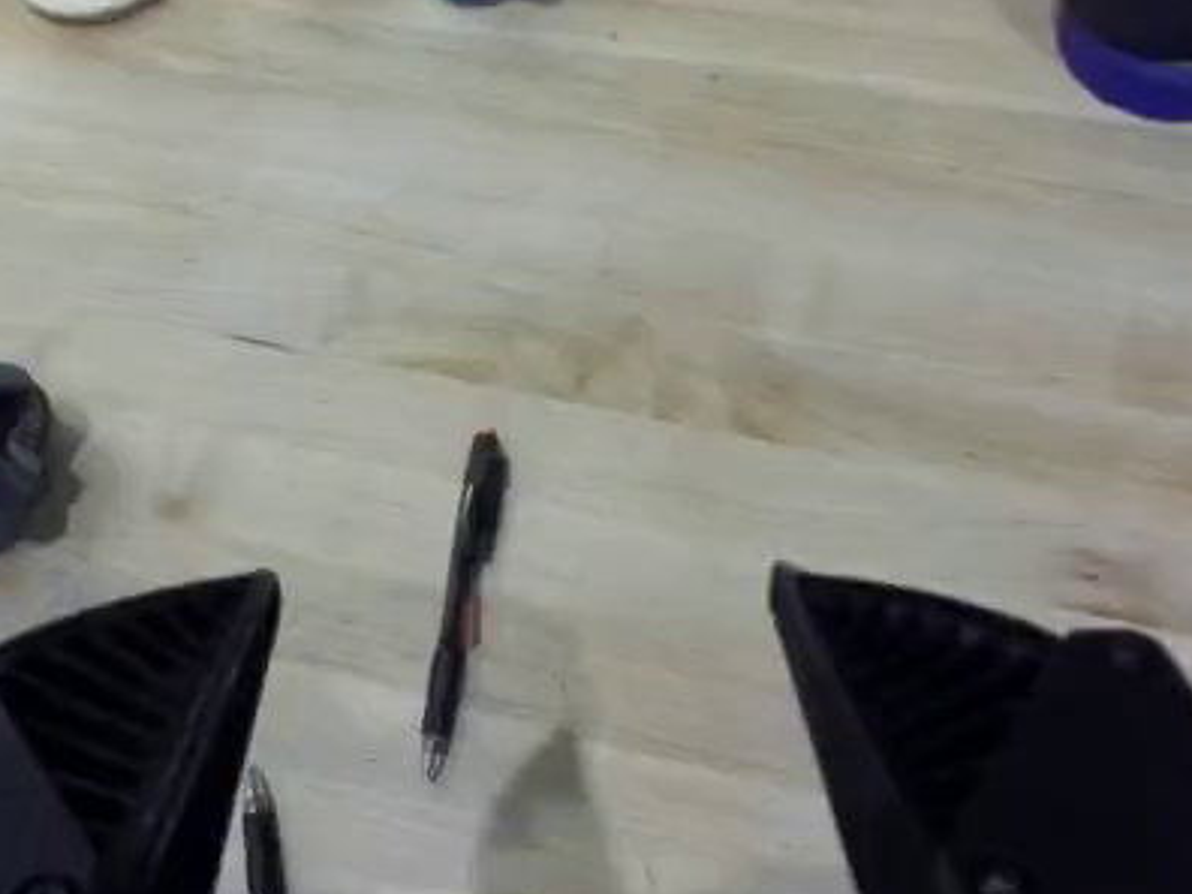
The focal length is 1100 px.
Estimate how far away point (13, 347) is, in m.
0.514
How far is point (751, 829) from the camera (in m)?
0.411
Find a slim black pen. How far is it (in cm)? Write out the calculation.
Pixel: (486, 477)
Edges: (431, 780), (494, 434)
Span in pixels = √((494 - 431)² + (780 - 434)²) = 352 px
True span ≈ 14.4 cm
Distance = focal length × true span / span in pixels = 1100 × 14.4 / 352 = 45.0 cm
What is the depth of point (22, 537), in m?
0.482
